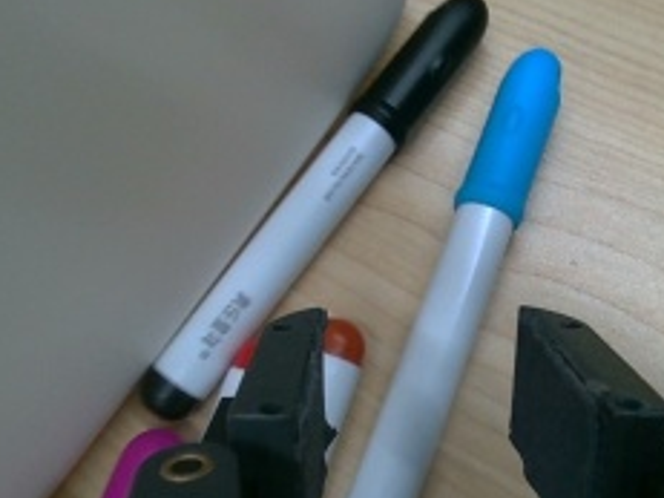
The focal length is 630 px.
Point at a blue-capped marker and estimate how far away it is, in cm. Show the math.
Pixel: (449, 297)
Edges: (425, 307), (479, 327)
Span in the image = √((479 - 425)² + (327 - 307)²) = 58 px
Actual span ≈ 1.3 cm
Distance = focal length × actual span / span in the image = 630 × 1.3 / 58 = 14.1 cm
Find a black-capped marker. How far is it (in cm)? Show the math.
Pixel: (317, 211)
Edges: (293, 187), (337, 220)
Span in the image = √((337 - 293)² + (220 - 187)²) = 55 px
Actual span ≈ 1.3 cm
Distance = focal length × actual span / span in the image = 630 × 1.3 / 55 = 14.9 cm
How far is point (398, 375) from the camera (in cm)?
14.2
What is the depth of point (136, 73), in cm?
9.3
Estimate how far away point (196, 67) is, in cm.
10.4
